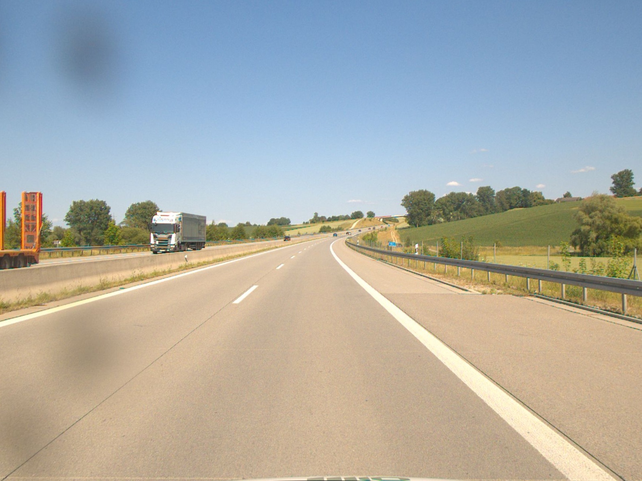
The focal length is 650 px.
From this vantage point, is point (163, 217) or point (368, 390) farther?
point (163, 217)

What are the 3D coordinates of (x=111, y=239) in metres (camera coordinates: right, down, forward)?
(-24.92, -0.13, 77.27)

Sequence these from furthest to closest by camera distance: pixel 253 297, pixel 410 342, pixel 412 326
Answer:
pixel 253 297, pixel 412 326, pixel 410 342

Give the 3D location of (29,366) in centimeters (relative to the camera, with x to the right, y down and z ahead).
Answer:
(-352, 145, 785)

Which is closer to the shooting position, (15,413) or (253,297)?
(15,413)

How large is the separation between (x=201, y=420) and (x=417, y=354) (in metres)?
4.03

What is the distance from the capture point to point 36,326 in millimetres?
11358

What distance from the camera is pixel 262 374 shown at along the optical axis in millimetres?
7500

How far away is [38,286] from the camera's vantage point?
15.7 m

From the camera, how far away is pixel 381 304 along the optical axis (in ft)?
52.5

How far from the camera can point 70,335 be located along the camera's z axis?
33.9ft

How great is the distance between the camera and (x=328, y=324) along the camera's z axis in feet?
39.4

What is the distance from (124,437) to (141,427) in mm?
292

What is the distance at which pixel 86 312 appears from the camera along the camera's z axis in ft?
44.5

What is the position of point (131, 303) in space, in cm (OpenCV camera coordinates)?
(-451, 143, 1547)

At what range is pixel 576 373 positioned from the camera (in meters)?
7.66

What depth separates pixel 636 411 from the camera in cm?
595

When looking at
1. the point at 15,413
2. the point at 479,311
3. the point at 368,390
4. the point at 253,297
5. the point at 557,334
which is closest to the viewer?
the point at 15,413

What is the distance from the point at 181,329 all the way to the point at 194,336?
93 centimetres

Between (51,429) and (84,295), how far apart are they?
13073mm

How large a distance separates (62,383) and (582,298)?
43.9 feet

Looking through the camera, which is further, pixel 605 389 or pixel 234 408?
pixel 605 389

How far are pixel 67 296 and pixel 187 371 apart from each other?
33.5 ft
